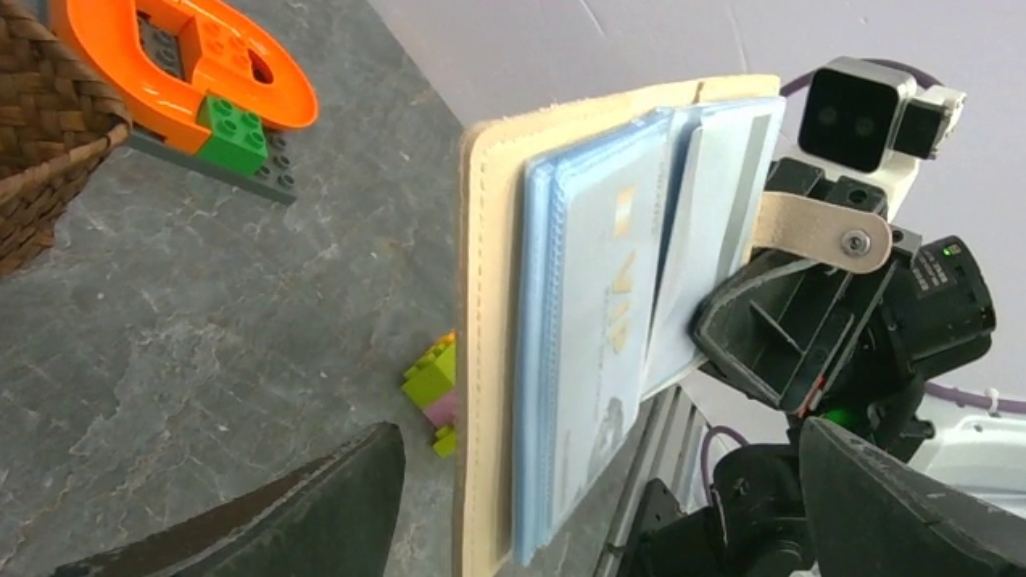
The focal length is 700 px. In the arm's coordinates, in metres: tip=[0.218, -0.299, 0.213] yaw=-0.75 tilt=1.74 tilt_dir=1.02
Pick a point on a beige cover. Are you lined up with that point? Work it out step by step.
Beige cover: at (804, 226)
Going straight down, the gripper lands at: (543, 474)
Error right in the image ≈ 0.057 m
Error up in the image ≈ 0.125 m
Image right, in the arm's axes = (cos(yaw), sin(yaw)) = (cos(-0.75), sin(-0.75)) = (0.732, -0.682)
Image up, in the arm's axes = (-sin(yaw), cos(yaw)) = (0.682, 0.732)
Move = error right * image right + error up * image up = 0.057 * (0.732, -0.682) + 0.125 * (0.682, 0.732) = (0.127, 0.053) m
Goal = tip + move = (0.218, -0.299) + (0.127, 0.053) = (0.345, -0.246) m
Length of the move = sqrt(0.127^2 + 0.053^2) = 0.138 m
Lined up (within 0.02 m)? 0.138 >= 0.02, so no
